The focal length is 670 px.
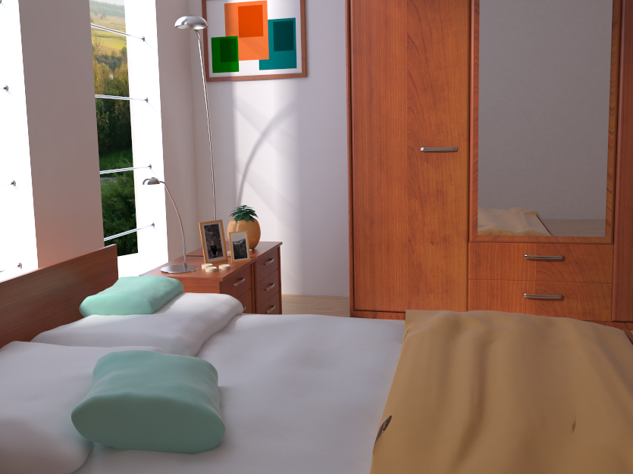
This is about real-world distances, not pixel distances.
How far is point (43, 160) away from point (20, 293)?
72 cm

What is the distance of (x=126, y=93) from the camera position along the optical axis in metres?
5.75

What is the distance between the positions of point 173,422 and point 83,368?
1.57ft

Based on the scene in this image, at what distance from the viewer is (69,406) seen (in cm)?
160

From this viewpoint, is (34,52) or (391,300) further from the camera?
(391,300)

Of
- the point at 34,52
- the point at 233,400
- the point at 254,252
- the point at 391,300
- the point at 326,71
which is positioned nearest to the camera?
the point at 233,400

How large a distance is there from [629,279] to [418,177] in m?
1.13

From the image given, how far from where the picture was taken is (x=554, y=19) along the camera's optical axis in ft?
10.5

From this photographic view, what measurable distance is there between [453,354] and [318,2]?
2.57 meters

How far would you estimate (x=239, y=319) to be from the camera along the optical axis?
97.8 inches

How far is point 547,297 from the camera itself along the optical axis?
11.2 feet

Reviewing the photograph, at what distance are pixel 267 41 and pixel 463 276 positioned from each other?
1.80m

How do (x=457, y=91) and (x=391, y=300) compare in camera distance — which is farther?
(x=391, y=300)

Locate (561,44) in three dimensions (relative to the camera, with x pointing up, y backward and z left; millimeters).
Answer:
(920, -3223, -1167)

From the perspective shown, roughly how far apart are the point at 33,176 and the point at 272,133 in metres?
1.73

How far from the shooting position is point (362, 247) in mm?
3598

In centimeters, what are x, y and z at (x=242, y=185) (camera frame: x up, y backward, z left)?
(32, -418, 46)

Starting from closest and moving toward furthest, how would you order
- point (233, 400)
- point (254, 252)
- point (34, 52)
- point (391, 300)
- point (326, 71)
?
point (233, 400) → point (34, 52) → point (254, 252) → point (391, 300) → point (326, 71)

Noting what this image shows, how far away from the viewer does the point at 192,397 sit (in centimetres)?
153

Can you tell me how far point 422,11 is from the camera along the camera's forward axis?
3.34 metres

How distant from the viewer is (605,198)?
3.29m

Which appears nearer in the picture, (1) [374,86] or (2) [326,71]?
(1) [374,86]

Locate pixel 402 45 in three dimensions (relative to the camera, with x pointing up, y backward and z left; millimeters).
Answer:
(968, -3389, -433)
